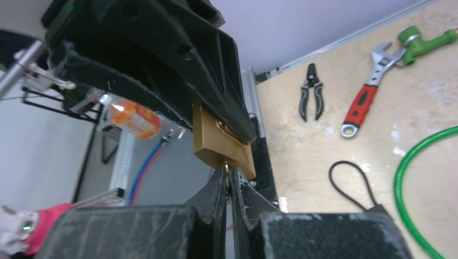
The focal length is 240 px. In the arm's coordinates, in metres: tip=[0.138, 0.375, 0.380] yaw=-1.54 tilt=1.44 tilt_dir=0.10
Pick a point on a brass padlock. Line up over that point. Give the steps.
Brass padlock: at (220, 149)
Going straight down, the gripper lands at: (332, 251)
Error right in the picture ≈ 0.001 m
Error up in the picture ≈ 0.010 m
Picture right, in the arm's axes = (cos(yaw), sin(yaw)) = (cos(-1.54), sin(-1.54)) = (0.031, -1.000)
Picture up, in the arm's axes = (-sin(yaw), cos(yaw)) = (1.000, 0.031)
Move = error right × picture right + error up × picture up = 0.001 × (0.031, -1.000) + 0.010 × (1.000, 0.031) = (0.010, -0.001) m
Goal = tip + move = (0.138, 0.375) + (0.010, -0.001) = (0.148, 0.374) m
Distance to move = √(0.010² + (-0.001)²) = 0.010 m
Lined up to begin with (within 0.02 m)? 0.010 < 0.02, so yes
